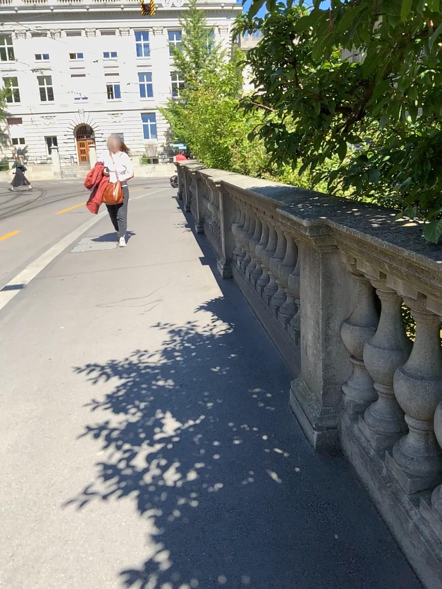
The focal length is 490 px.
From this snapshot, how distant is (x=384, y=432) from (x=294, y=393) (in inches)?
25.3

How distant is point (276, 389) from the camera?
9.27 feet

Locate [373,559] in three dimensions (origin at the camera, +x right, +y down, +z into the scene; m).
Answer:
(0.50, 0.89, 1.63)

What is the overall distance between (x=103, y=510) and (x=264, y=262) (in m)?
2.22

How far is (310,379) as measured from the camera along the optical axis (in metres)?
2.28

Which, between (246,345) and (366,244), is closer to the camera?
(366,244)

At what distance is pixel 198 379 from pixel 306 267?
1.15 m

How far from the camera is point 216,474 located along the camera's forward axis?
2.12 meters

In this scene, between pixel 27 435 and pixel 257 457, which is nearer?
pixel 257 457

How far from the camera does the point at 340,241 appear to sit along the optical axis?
184cm

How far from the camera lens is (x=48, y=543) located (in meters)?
1.81

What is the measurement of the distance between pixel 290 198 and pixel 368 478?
1.41 m

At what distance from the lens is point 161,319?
412 centimetres

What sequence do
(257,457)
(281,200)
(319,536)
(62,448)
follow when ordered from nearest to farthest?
(319,536), (257,457), (62,448), (281,200)

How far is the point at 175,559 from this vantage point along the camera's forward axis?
1687 millimetres

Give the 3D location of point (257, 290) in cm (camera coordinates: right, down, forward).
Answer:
(29, -2, 393)

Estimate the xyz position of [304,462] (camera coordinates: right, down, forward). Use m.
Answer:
(0.36, 0.74, 2.15)

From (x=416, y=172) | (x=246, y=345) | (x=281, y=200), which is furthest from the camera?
(x=246, y=345)

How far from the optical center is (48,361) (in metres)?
3.41

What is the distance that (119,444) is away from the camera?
2387 millimetres

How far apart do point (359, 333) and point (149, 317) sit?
2.45 m

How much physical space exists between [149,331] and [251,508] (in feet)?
7.08

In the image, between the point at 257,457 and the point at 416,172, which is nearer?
the point at 416,172
